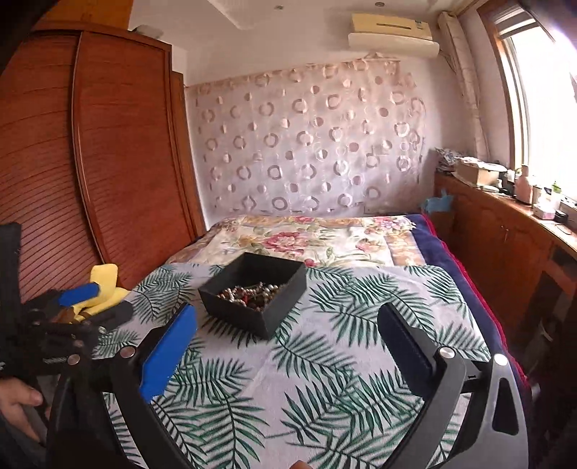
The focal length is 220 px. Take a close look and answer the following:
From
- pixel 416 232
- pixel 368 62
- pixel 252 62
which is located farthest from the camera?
pixel 252 62

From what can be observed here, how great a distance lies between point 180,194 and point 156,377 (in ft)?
4.760

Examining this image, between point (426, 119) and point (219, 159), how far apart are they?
2125 millimetres

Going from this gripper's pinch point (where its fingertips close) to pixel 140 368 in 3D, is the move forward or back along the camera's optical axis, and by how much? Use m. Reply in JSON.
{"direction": "back", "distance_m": 0.072}

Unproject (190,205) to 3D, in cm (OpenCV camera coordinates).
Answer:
(-66.5, -26.3, 140.6)

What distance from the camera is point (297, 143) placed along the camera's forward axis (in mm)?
1937

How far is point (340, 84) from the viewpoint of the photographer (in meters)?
1.603

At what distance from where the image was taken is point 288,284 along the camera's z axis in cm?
31.4

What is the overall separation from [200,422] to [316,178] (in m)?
2.087

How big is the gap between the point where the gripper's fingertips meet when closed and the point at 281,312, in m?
0.188

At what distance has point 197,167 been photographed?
7.257 feet

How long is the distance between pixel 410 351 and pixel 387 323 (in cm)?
2.4

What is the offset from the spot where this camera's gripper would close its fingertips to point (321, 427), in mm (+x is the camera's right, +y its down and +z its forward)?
(33, 150, 36)

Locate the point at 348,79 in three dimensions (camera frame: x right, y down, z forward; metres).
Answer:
(0.558, -1.495, 1.565)

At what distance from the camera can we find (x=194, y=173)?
7.364ft

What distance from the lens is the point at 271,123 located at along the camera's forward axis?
1895 mm

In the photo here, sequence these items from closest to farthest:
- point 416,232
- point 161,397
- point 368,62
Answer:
point 161,397
point 416,232
point 368,62

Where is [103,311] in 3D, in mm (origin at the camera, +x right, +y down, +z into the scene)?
(-142, 52, 121)

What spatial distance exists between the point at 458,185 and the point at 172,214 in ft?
6.917

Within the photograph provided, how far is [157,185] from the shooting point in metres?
1.088

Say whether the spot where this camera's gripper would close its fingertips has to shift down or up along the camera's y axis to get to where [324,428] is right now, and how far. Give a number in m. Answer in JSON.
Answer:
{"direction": "down", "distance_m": 0.150}

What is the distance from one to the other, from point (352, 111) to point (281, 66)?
818mm

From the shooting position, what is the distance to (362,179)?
1.965m

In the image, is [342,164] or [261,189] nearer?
[342,164]

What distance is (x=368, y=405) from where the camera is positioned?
0.586 feet

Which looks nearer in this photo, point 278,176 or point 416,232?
point 416,232
